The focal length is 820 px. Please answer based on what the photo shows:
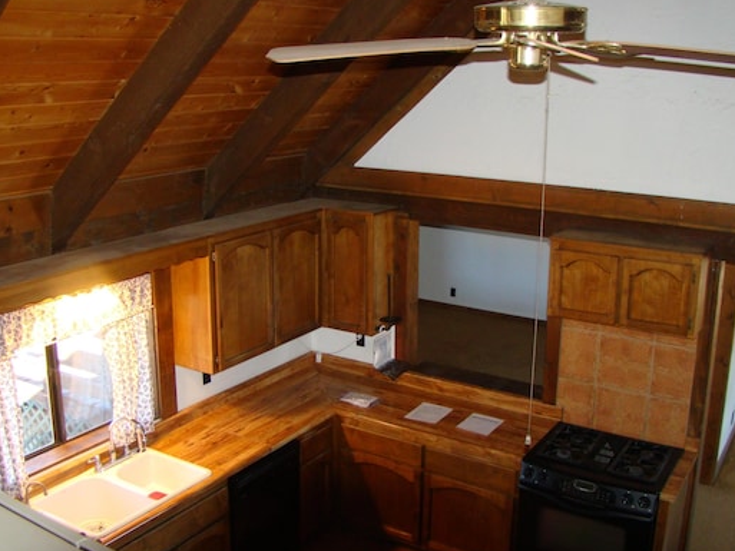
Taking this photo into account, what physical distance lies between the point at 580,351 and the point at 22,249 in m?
2.90

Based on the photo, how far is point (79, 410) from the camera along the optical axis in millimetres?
4236

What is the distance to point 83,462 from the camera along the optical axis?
13.5 ft

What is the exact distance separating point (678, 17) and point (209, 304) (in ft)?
8.93

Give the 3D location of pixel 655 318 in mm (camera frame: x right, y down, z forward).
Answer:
(1469, 219, 4176)

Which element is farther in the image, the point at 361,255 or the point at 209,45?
the point at 361,255

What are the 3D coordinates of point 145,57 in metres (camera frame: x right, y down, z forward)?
(-0.87, -0.85, 3.18)

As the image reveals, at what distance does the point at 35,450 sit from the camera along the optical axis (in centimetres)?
401

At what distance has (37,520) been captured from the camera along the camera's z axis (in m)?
1.44

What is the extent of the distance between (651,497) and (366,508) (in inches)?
68.1

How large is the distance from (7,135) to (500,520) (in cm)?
312

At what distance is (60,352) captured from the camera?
13.2ft

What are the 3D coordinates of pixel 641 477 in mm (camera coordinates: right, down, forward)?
(1351, 997, 4047)

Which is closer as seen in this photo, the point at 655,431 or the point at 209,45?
the point at 209,45

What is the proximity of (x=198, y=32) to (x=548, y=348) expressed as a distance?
2.68m

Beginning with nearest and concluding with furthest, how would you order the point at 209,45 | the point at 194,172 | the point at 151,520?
the point at 209,45, the point at 151,520, the point at 194,172

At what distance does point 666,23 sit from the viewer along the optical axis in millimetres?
3974

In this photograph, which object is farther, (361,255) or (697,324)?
(361,255)

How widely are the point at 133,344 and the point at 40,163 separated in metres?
1.15

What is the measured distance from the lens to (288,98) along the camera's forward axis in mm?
4067

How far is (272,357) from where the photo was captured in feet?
17.4

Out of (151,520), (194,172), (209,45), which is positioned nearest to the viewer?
(209,45)

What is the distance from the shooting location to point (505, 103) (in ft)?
14.9
